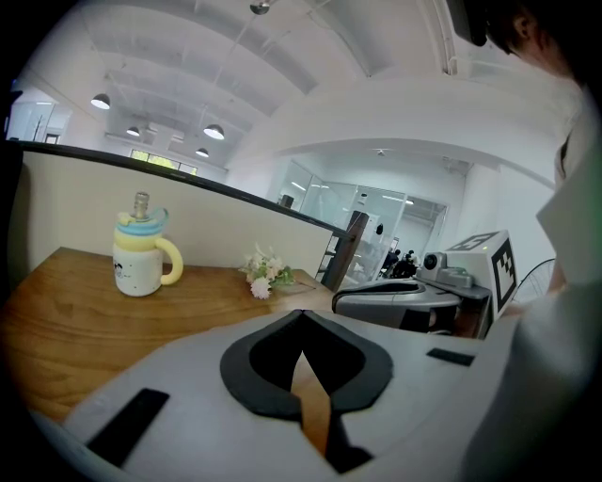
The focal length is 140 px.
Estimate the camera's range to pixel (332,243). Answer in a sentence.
The range from the camera to pixel (332,243) is 127.5 cm.
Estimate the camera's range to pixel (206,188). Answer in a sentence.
The range from the camera to pixel (206,188) is 39.7 cm.
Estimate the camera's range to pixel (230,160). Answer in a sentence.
The range from the camera to pixel (230,160) is 432.3 cm.
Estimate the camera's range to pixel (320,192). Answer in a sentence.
The range from the camera to pixel (320,192) is 400.9 cm.
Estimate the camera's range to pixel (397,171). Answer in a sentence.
The range from the camera to pixel (397,171) is 264.9 cm.
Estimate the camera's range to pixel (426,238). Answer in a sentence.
The range from the camera to pixel (426,238) is 330.6 cm.
